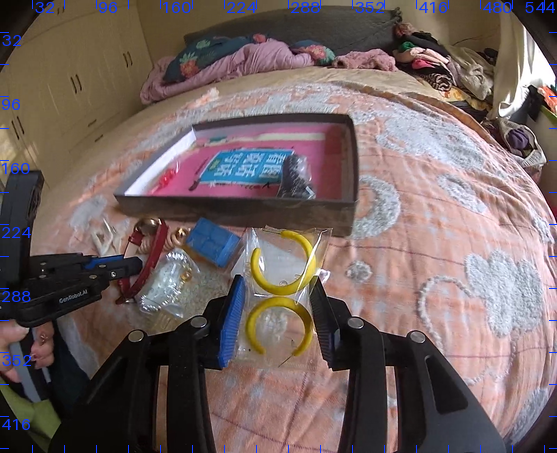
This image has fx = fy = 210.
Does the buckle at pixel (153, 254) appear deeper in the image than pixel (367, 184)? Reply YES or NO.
NO
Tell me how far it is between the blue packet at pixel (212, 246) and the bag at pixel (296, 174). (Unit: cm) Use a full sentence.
The real-world distance between the blue packet at pixel (212, 246) and the bag at pixel (296, 174) is approximately 10.2 centimeters.
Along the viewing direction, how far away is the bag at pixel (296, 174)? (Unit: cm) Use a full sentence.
Relative to the camera, the bag at pixel (296, 174) sits at a depth of 20.2 centimeters.
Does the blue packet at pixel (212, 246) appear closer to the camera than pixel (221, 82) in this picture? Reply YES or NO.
YES
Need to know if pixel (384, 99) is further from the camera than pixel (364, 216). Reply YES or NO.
YES
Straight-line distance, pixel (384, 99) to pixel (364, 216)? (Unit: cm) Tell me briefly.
The Euclidean distance from pixel (384, 99) to pixel (364, 216) measures 51.9 centimeters.
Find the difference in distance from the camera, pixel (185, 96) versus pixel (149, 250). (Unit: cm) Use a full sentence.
The depth gap between pixel (149, 250) and the farther pixel (185, 96) is 88.4 centimeters.
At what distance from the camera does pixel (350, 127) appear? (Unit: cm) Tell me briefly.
From the lens, pixel (350, 127) is about 28.5 centimeters away.
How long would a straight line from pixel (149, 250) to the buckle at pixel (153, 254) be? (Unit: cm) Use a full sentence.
Measured point to point, pixel (149, 250) and the buckle at pixel (153, 254) are 2.3 centimeters apart.
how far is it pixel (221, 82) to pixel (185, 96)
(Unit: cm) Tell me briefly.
As the crow flies, pixel (221, 82) to pixel (185, 96) is 27.0 centimeters.
